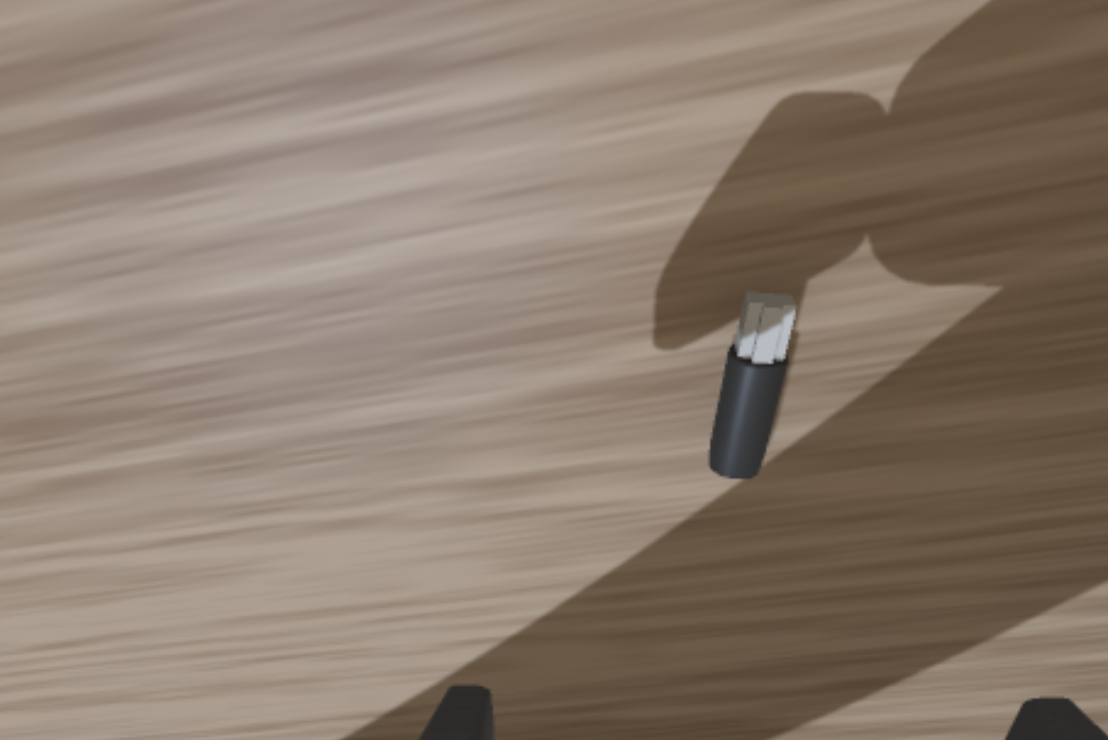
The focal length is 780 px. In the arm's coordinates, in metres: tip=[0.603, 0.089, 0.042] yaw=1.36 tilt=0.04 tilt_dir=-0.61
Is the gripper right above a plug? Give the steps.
Plug: pixel (752, 387)
Spot straight below the gripper: (705, 416)
Error right in the image ≈ 0.008 m
Error up in the image ≈ 0.018 m
Image right, in the arm's axes = (cos(yaw), sin(yaw)) = (cos(1.36), sin(1.36)) = (0.209, 0.978)
Image up, in the arm's axes = (-sin(yaw), cos(yaw)) = (-0.978, 0.209)
Move = error right · image right + error up · image up = 0.008 · (0.209, 0.978) + 0.018 · (-0.978, 0.209) = (-0.016, 0.012) m
New position = tip + move = (0.603, 0.089) + (-0.016, 0.012) = (0.587, 0.101) m
Distance to move = √((-0.016)² + 0.012²) = 0.02000 m
Lined up (within 0.02 m)? 0.02000 ≥ 0.02, so no
